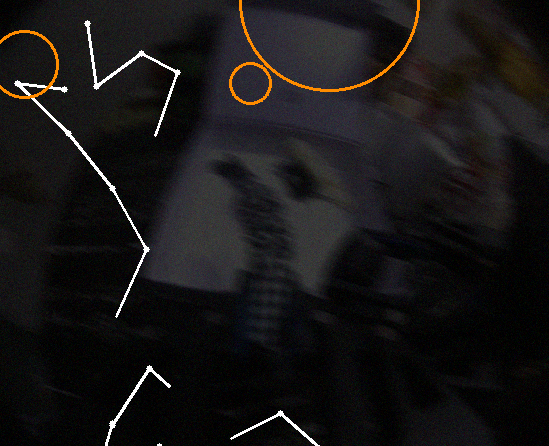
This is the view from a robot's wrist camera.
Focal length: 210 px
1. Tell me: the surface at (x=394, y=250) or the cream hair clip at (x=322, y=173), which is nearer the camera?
Between the surface at (x=394, y=250) and the cream hair clip at (x=322, y=173), the one closer to the camera is the surface at (x=394, y=250).
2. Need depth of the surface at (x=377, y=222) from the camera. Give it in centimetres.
The surface at (x=377, y=222) sits 21.8cm from the camera.
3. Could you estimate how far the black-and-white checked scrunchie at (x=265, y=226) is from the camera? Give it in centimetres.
From the viewpoint of this photo, the black-and-white checked scrunchie at (x=265, y=226) is 11.2cm away.
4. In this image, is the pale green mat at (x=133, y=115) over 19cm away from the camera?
yes
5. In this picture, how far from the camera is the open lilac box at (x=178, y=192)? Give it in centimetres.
Measured from the camera, the open lilac box at (x=178, y=192) is 19.9cm away.
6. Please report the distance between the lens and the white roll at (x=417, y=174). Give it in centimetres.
The distance from the camera to the white roll at (x=417, y=174) comes out to 23.4cm.
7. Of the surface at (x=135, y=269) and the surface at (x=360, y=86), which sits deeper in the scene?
Given the surface at (x=135, y=269) and the surface at (x=360, y=86), the farther one from the lens is the surface at (x=360, y=86).
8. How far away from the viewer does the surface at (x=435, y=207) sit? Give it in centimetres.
Along the camera's viewing axis, the surface at (x=435, y=207) is 32.8cm out.
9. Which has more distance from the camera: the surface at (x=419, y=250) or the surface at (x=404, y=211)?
Of the surface at (x=404, y=211) and the surface at (x=419, y=250), the one farther from the camera is the surface at (x=404, y=211).
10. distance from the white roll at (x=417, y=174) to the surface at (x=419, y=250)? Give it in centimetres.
The distance from the white roll at (x=417, y=174) to the surface at (x=419, y=250) is 17.9cm.
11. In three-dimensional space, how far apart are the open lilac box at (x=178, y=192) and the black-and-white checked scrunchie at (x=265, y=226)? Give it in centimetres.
Straight-line distance, the open lilac box at (x=178, y=192) to the black-and-white checked scrunchie at (x=265, y=226): 12.9cm.
